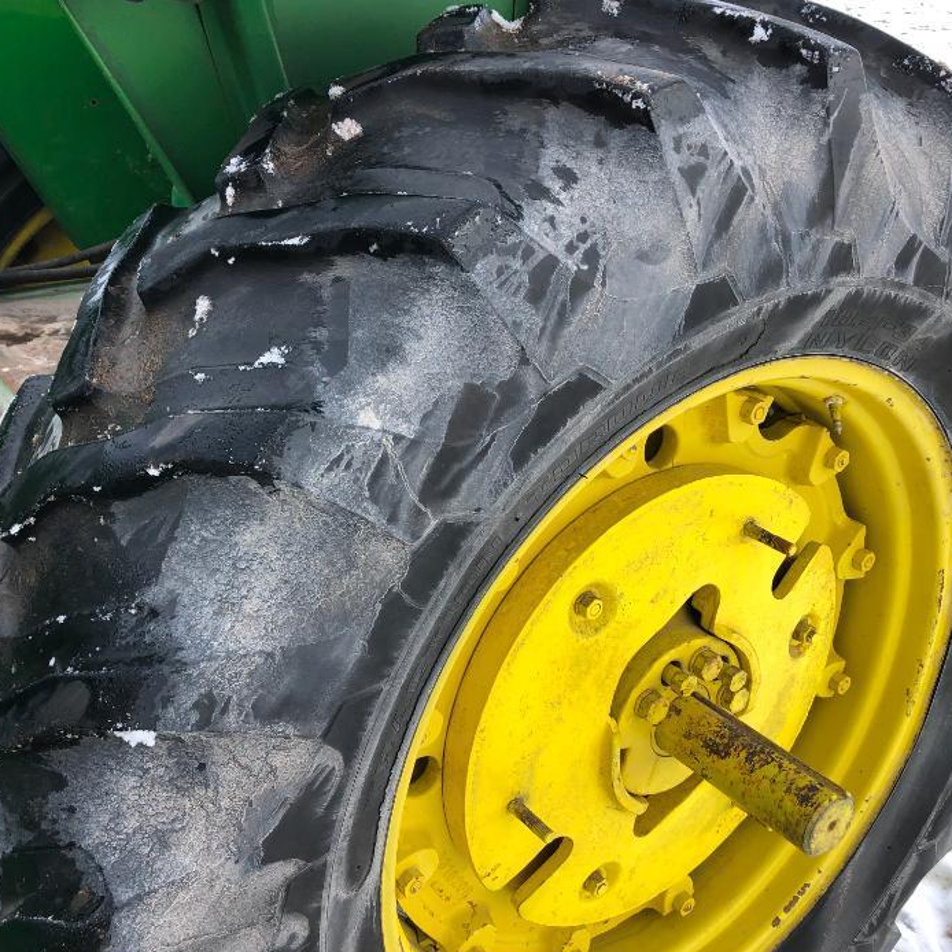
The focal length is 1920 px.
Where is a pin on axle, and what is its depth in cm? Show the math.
Location: (756, 774)
Edge pixels: (656, 714), (844, 834)
Size in pixels = √((844 - 656)² + (834 - 714)²) = 223 px
True size ≈ 24.0 cm
Depth = focal length · true size / size in pixels = 1920 · 24.0 / 223 = 206.6 cm
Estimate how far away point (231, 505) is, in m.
1.798
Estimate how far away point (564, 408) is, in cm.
182.9
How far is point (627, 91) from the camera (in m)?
1.857
